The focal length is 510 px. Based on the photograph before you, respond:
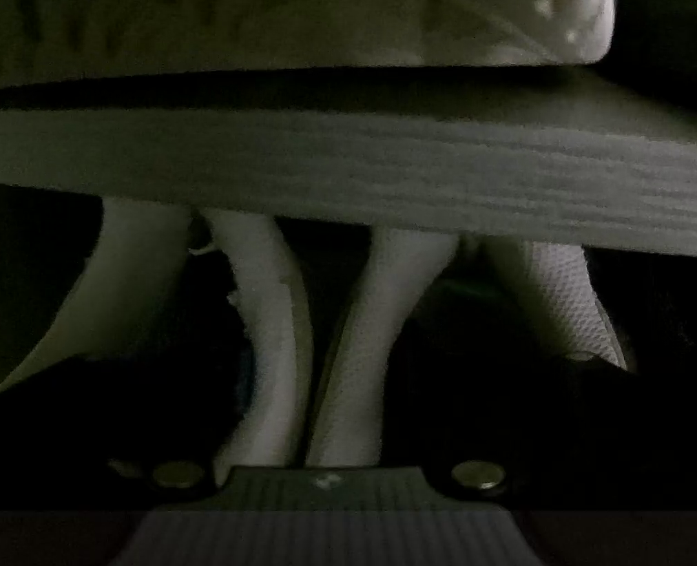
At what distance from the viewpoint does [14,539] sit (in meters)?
0.04

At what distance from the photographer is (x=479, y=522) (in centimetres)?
5.4

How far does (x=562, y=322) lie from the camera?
0.09 metres

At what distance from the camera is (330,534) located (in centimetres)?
5.2

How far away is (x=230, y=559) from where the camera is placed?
48 mm

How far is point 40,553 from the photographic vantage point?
0.143 ft

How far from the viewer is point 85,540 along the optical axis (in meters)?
0.05

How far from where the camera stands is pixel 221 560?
0.158 ft

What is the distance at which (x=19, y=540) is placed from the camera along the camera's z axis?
0.04 metres
